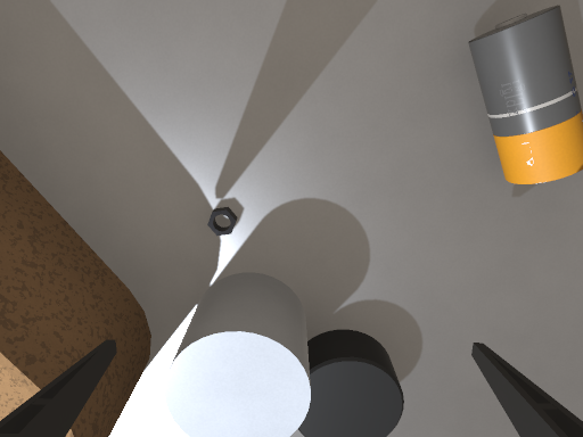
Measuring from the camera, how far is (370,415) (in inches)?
6.38

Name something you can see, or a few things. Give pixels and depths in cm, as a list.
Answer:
- nut [218, 228]: 15.9 cm
- battery [531, 97]: 12.4 cm
- cylinder [241, 362]: 12.9 cm

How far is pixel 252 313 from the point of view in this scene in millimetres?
137

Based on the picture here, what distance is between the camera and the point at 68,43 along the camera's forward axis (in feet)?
0.468

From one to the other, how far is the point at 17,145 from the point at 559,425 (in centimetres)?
18.7

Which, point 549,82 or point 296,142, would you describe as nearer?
point 549,82

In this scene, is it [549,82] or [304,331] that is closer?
[549,82]

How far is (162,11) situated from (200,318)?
0.106 m

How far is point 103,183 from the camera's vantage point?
0.157 metres

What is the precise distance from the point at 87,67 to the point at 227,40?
0.166 feet

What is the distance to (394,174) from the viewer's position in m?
0.156

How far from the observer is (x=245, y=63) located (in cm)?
14.4

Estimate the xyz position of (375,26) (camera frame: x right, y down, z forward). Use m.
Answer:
(0.029, -0.066, 0.141)

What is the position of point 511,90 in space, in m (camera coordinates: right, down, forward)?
(0.068, -0.039, 0.126)

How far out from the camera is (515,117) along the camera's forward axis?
0.129 metres

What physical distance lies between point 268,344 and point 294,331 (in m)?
0.017

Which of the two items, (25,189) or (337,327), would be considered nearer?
(25,189)

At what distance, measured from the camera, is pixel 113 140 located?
152 millimetres
